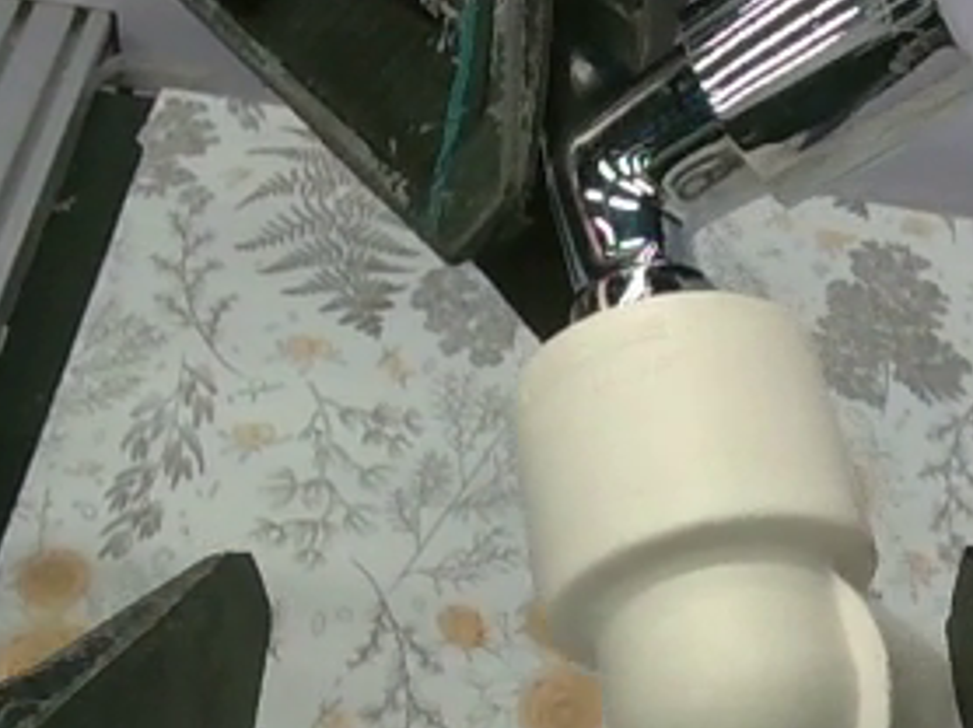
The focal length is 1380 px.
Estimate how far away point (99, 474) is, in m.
0.578
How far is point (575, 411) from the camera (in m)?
0.145
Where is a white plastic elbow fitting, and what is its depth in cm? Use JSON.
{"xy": [782, 722], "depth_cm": 12.5}
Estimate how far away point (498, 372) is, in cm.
65.9
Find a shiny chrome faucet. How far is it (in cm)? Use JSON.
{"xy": [820, 54], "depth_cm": 16.5}
